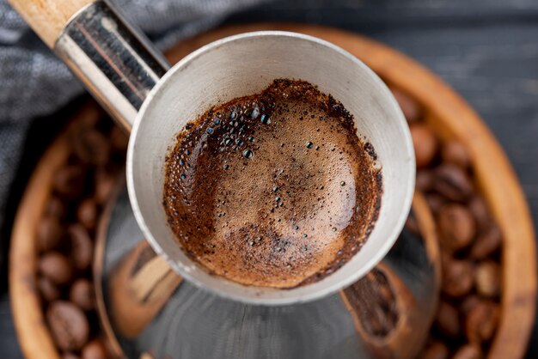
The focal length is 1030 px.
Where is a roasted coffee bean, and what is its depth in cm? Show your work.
Location: (67, 325)
Edges: (56, 301), (79, 349)
Span in pixels = sqrt((79 - 56)**2 + (349 - 301)**2) = 53 px
True span ~ 1.1 cm
Distance from the camera = focal length * true span / span in pixels = 1030 * 1.1 / 53 = 21.4 cm
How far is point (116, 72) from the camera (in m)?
0.161
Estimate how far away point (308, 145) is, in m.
0.172
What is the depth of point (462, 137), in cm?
22.3
